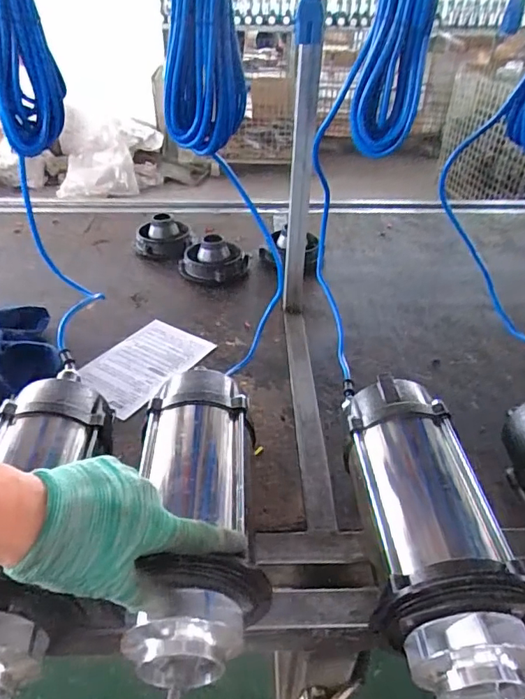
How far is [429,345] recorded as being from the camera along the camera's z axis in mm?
846

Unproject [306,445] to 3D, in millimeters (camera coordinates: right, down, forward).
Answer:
(59, 128, 655)

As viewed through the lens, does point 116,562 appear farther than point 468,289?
No

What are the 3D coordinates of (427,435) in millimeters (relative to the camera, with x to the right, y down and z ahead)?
(165, 86, 493)

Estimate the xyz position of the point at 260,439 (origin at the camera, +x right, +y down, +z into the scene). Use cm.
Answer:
(-0.2, 12.1, 65.7)

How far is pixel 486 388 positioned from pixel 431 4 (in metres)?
0.52

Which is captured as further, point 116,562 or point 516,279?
point 516,279

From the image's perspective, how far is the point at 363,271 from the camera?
1037 millimetres

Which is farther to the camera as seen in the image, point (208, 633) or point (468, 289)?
point (468, 289)

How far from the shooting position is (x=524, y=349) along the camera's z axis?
0.82 metres

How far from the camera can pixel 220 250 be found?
1.01 m

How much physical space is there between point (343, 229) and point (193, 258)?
44.0cm

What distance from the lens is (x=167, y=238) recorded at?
43.28 inches

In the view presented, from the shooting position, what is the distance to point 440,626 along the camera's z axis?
0.38 meters

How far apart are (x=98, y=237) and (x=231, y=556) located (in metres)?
1.00

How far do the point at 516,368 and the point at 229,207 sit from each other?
2.752 feet

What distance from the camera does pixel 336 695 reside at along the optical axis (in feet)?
1.80

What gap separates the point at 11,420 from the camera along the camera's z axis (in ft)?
1.69

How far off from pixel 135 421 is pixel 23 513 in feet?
1.22

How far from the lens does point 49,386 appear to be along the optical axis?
0.56 m

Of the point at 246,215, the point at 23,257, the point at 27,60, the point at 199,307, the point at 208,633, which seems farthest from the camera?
the point at 246,215

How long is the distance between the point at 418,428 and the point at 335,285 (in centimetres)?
53.8

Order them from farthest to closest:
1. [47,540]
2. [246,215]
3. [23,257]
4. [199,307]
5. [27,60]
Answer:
1. [246,215]
2. [23,257]
3. [199,307]
4. [27,60]
5. [47,540]
